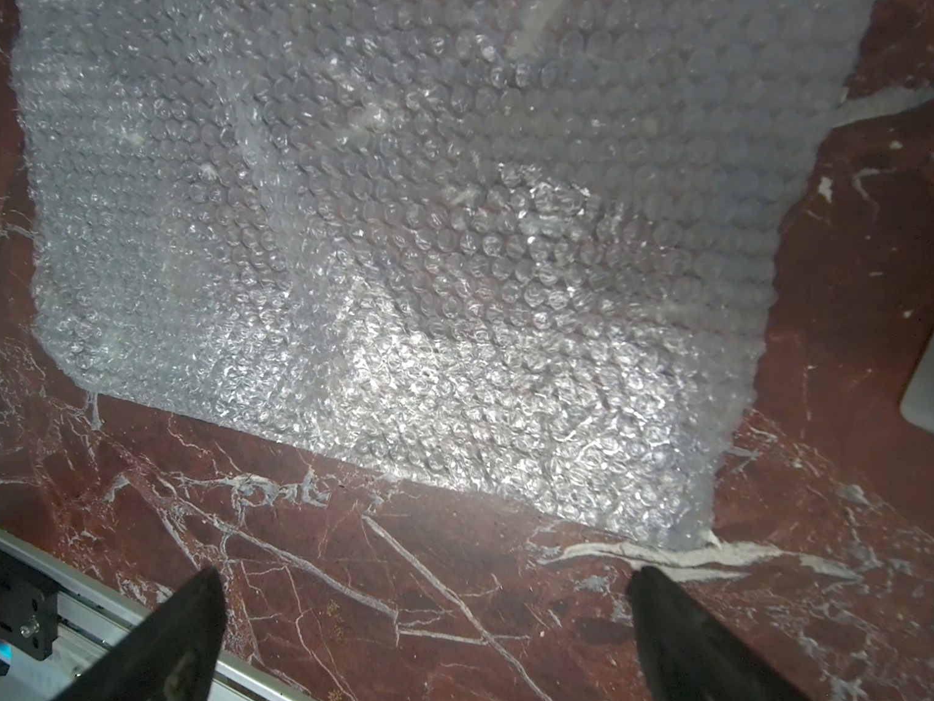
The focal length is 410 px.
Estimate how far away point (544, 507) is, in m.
0.206
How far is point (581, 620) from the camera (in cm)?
21.2
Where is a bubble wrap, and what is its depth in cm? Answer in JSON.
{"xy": [408, 221], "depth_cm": 19.8}
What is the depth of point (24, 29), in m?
0.242
